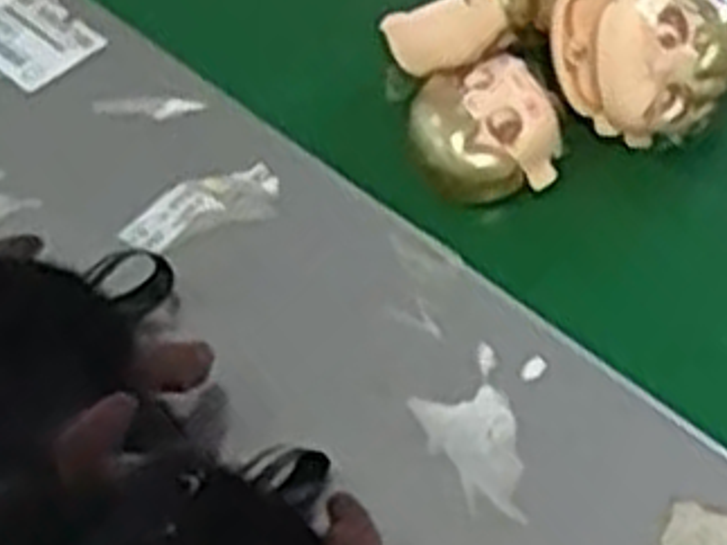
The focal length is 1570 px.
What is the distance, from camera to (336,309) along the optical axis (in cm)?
43.0

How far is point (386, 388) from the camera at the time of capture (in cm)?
40.9

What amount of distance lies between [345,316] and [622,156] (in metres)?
0.116

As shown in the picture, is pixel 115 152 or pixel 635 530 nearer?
pixel 635 530

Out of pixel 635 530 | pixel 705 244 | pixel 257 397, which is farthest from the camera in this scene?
pixel 705 244

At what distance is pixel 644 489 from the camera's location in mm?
382

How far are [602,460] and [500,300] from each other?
0.189 feet

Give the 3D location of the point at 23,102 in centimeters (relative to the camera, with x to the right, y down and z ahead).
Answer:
(-10.6, -5.3, 50.2)

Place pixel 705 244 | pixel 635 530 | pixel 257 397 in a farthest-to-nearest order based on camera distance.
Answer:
1. pixel 705 244
2. pixel 257 397
3. pixel 635 530

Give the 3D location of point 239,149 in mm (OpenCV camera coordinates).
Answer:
(-37, -36, 474)

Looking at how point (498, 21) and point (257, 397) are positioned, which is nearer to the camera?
point (257, 397)

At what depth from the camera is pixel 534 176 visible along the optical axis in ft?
1.589

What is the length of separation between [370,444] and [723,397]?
10.3cm

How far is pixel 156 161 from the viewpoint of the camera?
1.558ft

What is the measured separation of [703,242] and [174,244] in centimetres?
15.7

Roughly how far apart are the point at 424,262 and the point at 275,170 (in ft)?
0.195

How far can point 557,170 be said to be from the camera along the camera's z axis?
48.7cm

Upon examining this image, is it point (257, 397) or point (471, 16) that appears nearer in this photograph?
point (257, 397)

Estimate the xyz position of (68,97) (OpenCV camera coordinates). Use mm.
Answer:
(-92, -54, 500)

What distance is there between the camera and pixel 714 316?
44.7 cm

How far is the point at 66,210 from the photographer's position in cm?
46.1

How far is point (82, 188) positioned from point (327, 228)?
0.077 m

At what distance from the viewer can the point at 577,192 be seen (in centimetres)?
48.5
